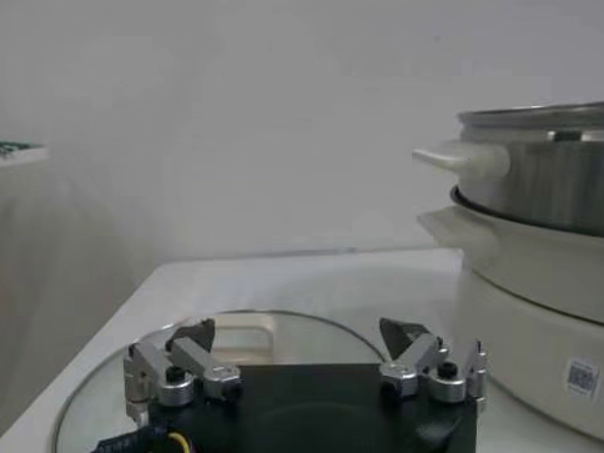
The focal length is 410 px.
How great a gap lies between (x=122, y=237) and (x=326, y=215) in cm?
34.9

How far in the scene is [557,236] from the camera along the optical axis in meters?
0.257

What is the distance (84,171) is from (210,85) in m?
0.254

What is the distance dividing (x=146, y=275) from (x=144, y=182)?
16.4 centimetres

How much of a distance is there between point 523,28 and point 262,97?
0.388 metres

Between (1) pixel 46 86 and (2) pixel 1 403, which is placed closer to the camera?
(1) pixel 46 86

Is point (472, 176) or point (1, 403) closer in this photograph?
point (472, 176)

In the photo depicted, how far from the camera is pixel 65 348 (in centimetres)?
74.3

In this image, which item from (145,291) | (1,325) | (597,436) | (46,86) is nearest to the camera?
(597,436)

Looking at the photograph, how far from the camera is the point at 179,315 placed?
1.631 ft

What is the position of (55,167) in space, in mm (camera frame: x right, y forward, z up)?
(-408, 652, 97)

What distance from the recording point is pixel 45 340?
29.05 inches

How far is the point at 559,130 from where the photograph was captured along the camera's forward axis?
0.823 ft

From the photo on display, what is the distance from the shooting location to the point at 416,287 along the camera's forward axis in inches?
21.64

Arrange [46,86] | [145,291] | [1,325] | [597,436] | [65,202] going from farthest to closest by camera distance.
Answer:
[1,325] → [65,202] → [46,86] → [145,291] → [597,436]

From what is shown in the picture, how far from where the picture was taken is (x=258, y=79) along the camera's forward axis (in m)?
0.620

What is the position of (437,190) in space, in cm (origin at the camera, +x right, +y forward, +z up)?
(21.5, 66.9, 5.8)

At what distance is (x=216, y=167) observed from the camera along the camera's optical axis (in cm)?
65.5

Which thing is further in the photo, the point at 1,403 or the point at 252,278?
the point at 1,403

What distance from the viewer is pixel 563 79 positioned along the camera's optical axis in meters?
0.624

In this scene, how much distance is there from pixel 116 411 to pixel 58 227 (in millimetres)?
463

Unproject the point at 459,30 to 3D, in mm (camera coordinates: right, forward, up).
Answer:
(227, 604, 282)

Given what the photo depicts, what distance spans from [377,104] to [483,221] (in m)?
0.368
